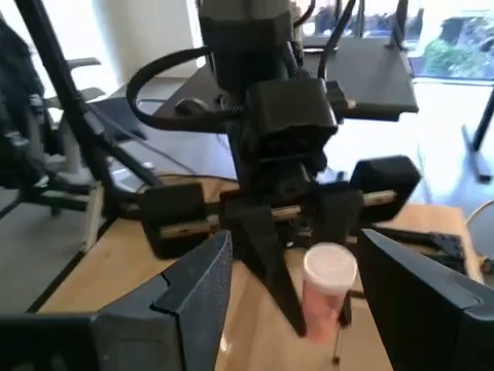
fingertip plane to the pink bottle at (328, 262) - 40 millimeters.
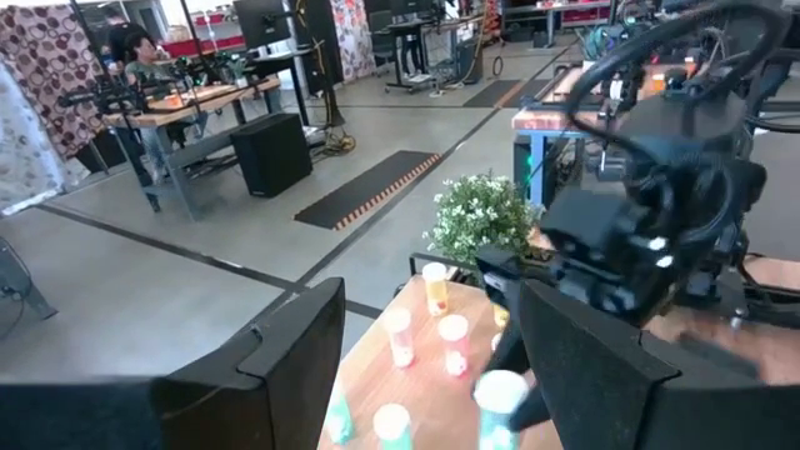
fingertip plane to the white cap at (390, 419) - 147 millimeters.
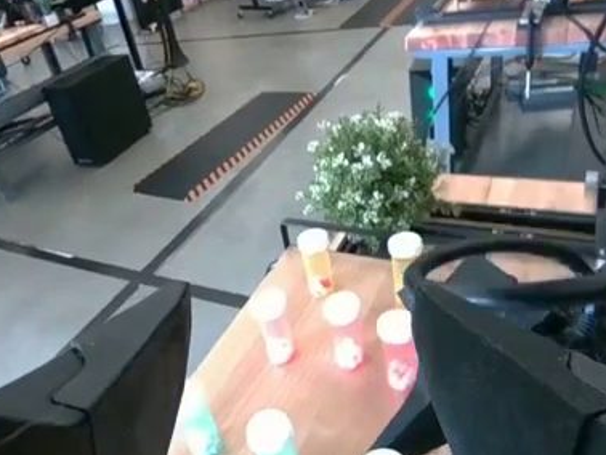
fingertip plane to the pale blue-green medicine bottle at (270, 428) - 155 millimeters.
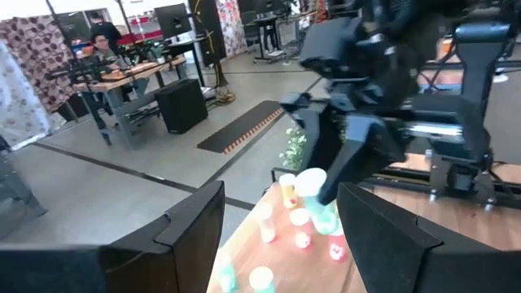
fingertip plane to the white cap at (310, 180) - 115 millimeters.
